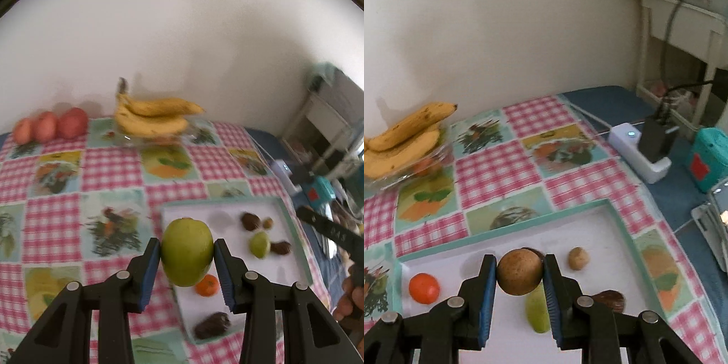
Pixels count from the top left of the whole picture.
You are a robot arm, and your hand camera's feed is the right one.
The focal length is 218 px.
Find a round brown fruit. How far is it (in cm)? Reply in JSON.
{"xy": [519, 271], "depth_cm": 10.2}
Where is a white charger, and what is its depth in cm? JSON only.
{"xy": [638, 155], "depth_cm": 28.9}
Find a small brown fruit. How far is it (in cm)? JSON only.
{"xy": [578, 258], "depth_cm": 22.6}
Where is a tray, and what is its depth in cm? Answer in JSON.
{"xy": [609, 236], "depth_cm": 25.3}
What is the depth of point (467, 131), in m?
0.425
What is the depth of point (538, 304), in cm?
19.2
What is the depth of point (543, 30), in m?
0.337
